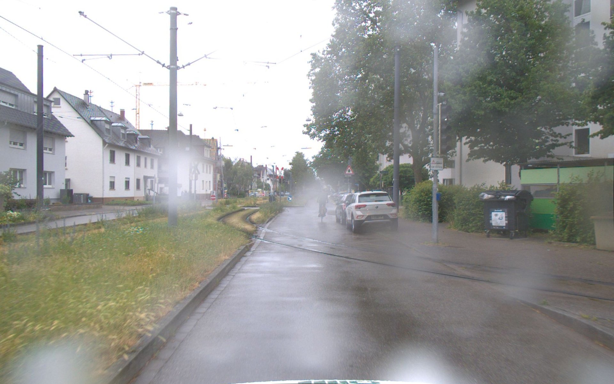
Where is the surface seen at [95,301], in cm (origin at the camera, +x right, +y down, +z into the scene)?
(-235, 116, 559)

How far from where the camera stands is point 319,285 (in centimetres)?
824

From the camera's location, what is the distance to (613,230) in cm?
1237

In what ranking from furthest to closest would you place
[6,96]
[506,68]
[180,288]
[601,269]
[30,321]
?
1. [6,96]
2. [506,68]
3. [601,269]
4. [180,288]
5. [30,321]

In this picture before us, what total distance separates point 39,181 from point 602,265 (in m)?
41.6

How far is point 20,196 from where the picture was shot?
35246mm

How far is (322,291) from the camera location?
26.1 feet

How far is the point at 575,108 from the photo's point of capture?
17819mm

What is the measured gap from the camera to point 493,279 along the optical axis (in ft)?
29.5

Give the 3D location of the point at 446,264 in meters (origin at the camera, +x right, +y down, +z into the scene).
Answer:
(2.81, 1.51, 10.81)

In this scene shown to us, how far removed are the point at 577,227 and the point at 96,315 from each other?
13075 millimetres

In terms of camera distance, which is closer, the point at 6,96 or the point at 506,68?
the point at 506,68

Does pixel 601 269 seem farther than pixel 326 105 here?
No

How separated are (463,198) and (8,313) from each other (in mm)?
16577

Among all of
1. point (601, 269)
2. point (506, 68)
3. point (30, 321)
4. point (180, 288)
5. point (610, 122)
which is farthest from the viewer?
point (506, 68)

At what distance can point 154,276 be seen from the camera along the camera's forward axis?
651 centimetres

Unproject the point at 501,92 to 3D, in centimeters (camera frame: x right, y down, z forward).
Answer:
(674, -326, 1836)

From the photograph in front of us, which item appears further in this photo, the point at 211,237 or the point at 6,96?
the point at 6,96

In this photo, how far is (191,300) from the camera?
6.66 meters

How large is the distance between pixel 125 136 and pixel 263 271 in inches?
2261

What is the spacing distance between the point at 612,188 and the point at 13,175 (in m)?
38.6

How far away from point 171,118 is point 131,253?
308 inches

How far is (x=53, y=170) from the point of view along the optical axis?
43509 mm
